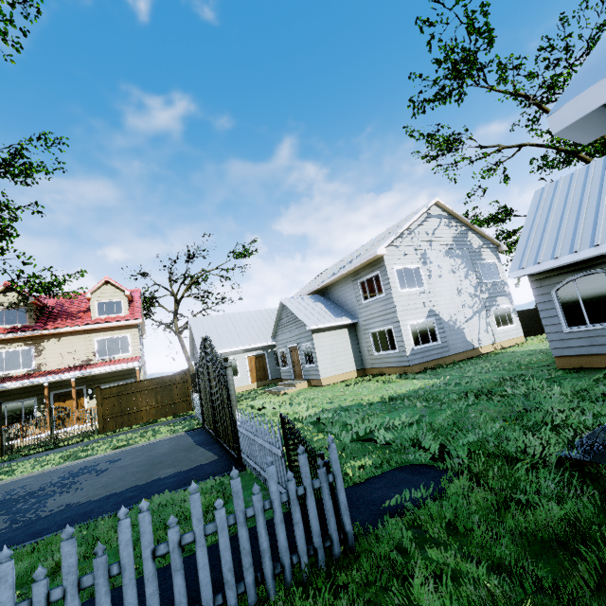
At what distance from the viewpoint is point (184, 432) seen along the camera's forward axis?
12.8 m

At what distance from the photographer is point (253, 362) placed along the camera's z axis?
941 inches

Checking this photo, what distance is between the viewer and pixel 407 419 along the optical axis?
7.52 meters

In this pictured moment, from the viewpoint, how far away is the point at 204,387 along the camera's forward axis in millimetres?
11594

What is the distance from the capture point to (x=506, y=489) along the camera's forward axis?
3738 mm

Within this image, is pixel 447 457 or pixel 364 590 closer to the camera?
pixel 364 590

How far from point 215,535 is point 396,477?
2.86 metres

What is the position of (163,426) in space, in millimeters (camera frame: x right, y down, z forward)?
(-6781, 5999, 14711)

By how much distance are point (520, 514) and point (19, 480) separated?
13959 millimetres

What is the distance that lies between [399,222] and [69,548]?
2055 cm

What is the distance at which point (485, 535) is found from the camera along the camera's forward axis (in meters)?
3.12

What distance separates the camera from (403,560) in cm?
303

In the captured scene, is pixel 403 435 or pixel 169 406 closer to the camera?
pixel 403 435

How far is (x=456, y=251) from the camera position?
18469 mm

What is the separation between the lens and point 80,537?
492cm

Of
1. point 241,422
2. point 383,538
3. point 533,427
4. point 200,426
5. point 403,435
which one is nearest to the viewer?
point 383,538

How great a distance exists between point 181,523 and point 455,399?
7.27m

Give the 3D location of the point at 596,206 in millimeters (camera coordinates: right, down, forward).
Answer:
(8833, -2897, 9133)

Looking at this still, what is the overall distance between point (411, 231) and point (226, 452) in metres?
14.5

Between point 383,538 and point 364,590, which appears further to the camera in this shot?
point 383,538

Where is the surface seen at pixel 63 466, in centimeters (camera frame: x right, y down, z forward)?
(-858, 586, 1088)

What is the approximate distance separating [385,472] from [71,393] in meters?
20.5

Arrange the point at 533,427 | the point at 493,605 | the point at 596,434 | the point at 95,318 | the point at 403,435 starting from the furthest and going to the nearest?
the point at 95,318
the point at 403,435
the point at 533,427
the point at 596,434
the point at 493,605
